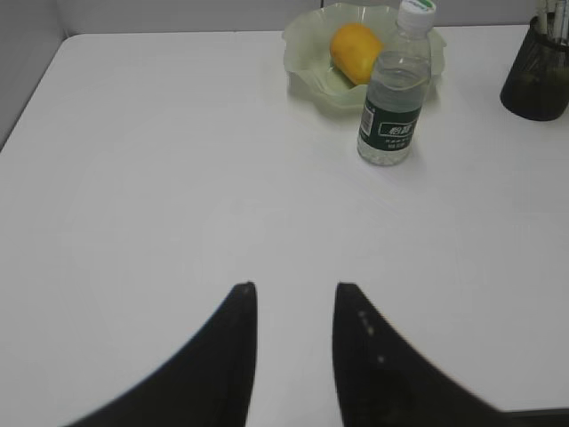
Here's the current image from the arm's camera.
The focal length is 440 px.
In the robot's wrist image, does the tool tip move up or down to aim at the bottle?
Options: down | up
up
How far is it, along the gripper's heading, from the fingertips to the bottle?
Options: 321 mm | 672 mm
321 mm
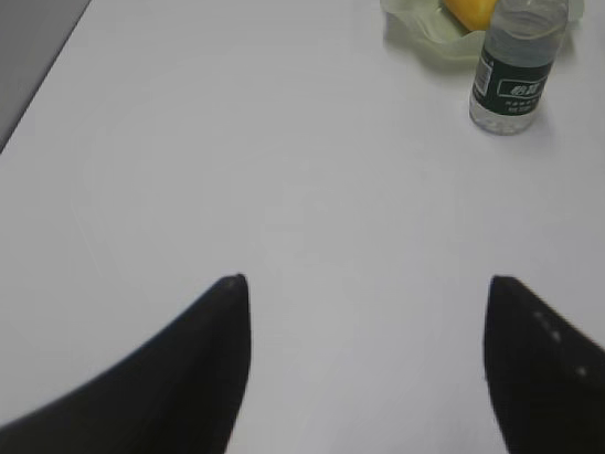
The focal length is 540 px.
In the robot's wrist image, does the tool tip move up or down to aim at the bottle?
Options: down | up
up
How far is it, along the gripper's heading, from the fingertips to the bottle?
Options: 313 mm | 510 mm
313 mm
